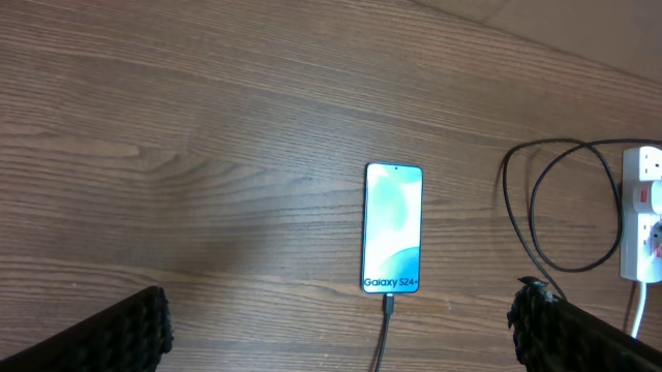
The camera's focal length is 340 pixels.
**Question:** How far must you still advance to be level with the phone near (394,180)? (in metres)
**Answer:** 0.306 m.

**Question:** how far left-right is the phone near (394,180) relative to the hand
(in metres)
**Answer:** Right: 0.078 m.

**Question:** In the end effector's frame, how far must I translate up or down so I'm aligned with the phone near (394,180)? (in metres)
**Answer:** Down: 0.103 m.

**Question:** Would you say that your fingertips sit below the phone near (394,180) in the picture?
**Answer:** Yes.

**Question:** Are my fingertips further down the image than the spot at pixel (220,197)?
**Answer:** Yes.

